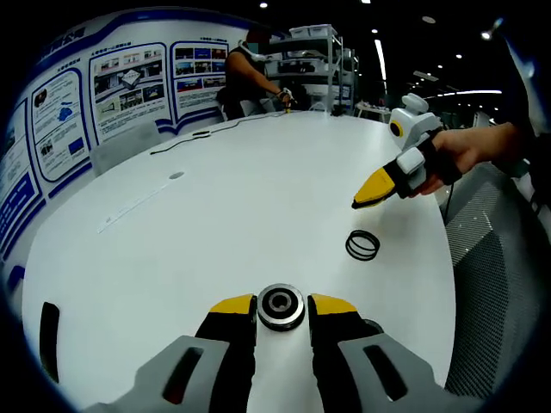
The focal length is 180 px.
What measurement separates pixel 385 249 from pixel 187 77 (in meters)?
2.55

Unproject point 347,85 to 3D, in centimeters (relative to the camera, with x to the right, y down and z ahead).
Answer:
(127.0, -236.4, 266.6)

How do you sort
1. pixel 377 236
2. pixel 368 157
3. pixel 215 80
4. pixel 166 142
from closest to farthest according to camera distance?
pixel 377 236
pixel 368 157
pixel 166 142
pixel 215 80

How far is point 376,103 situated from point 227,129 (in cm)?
581.9

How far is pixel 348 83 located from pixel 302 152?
330.6 centimetres

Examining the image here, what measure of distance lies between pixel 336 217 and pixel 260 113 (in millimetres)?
1474

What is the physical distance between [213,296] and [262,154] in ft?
1.36

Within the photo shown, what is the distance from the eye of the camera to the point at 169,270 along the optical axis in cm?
19.1

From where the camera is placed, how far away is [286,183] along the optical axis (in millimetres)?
355

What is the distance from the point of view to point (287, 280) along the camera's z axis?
0.609ft

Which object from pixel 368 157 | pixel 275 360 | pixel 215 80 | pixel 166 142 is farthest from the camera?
pixel 215 80

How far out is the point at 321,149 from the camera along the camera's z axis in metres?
0.53

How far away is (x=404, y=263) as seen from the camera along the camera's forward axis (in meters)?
0.19

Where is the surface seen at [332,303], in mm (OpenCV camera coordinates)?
(31, 53, 93)

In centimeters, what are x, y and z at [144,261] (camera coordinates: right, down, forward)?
(-19.1, 7.0, 19.8)

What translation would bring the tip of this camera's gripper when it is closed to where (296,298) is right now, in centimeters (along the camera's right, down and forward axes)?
(1.2, 1.9, 3.4)

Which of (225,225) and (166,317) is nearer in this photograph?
(166,317)

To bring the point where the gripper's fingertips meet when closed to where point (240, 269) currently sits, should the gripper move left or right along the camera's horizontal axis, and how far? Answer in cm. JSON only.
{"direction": "left", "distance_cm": 4.8}

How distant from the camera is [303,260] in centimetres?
20.7

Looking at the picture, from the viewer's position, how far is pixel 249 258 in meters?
0.21

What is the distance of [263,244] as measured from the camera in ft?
0.75

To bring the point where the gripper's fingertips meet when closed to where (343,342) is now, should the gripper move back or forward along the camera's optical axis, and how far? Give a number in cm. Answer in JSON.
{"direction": "back", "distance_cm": 6.2}

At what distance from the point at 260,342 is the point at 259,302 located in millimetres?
39

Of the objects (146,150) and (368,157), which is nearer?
(368,157)

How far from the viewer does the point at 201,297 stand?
0.545 ft

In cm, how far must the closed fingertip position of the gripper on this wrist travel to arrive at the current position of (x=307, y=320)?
5.9

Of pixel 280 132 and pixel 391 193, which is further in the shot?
pixel 280 132
